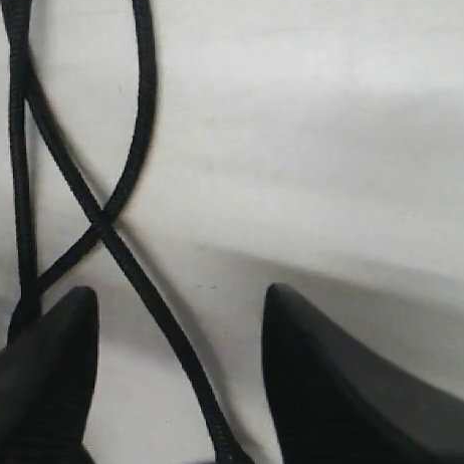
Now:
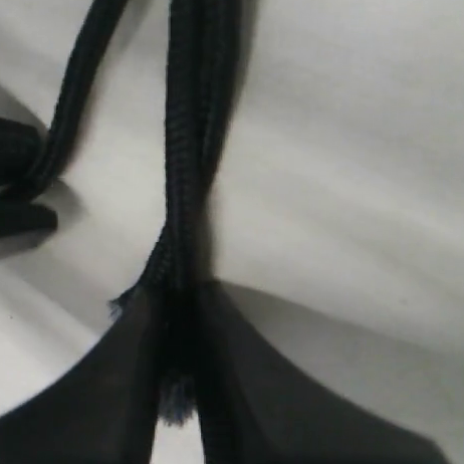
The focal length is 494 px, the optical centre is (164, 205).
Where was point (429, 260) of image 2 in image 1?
[165, 396]
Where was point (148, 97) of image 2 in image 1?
hidden
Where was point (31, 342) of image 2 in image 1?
out of view
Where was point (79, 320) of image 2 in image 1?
out of view
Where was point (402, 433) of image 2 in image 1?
on the gripper
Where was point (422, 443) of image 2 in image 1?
on the gripper
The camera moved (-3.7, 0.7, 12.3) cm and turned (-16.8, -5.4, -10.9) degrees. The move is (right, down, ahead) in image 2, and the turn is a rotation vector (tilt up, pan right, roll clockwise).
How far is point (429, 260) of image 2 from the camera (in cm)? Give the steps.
Match in image 1: (165, 396)
Lens distortion: small
With the camera's turn undone = (165, 396) rotated by (16.8, 5.4, 10.9) degrees = (190, 245)
Shift in x = 190 - 429 = -239 px
Pixels from centre = 190 - 164 = 26 px
Depth = (focal length * move right - pixels from centre * move ahead) / shift = (494 * (-3.7) - 26 * 12.3) / (-239) = (-1827.8 - 319.8) / (-239) = -2147.6 / (-239) = 9.0 cm
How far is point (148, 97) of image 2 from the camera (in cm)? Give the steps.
Match in image 1: hidden, so can't triangulate
Depth: about 11.2 cm
